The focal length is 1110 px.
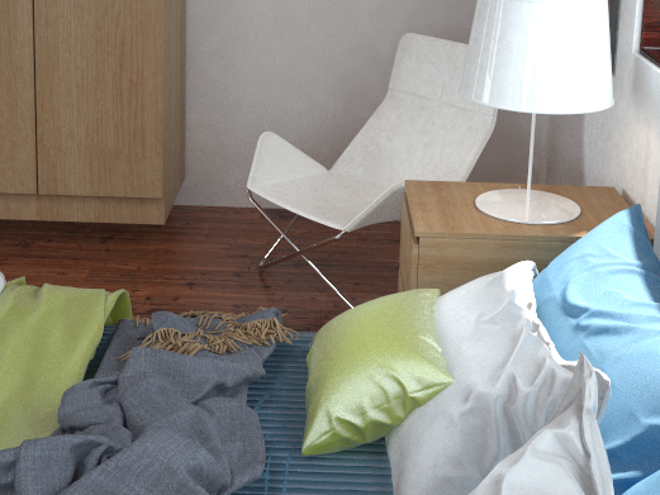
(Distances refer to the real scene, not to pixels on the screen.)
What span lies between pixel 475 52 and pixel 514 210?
439 millimetres

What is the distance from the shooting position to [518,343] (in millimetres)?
2153

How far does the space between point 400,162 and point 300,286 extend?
0.55 m

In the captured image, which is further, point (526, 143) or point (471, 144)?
point (526, 143)

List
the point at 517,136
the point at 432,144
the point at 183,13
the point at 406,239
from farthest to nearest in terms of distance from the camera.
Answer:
the point at 517,136 > the point at 183,13 > the point at 432,144 > the point at 406,239

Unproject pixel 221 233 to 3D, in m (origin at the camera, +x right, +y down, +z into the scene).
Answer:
(-0.41, -0.06, 4.23)

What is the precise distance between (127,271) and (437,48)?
1321 millimetres

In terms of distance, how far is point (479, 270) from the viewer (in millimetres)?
2848

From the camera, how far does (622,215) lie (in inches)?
105

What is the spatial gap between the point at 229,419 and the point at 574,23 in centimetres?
127

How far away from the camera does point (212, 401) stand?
7.31 ft

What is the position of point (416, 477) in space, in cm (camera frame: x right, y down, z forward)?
(15, 40, 206)

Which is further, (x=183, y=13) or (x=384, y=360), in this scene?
(x=183, y=13)

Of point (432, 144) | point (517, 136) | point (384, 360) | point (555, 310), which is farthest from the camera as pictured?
point (517, 136)

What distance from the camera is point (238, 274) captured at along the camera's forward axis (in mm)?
3861

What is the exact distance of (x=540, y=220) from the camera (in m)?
2.89

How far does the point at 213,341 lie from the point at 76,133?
154 centimetres

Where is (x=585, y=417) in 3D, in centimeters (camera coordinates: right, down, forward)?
(40, 26, 180)

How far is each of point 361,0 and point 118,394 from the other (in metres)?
2.44

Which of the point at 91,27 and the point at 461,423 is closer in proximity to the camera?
the point at 461,423

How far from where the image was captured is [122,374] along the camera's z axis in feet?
7.33

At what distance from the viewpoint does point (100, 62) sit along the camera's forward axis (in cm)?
371

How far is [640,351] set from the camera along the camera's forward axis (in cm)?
214
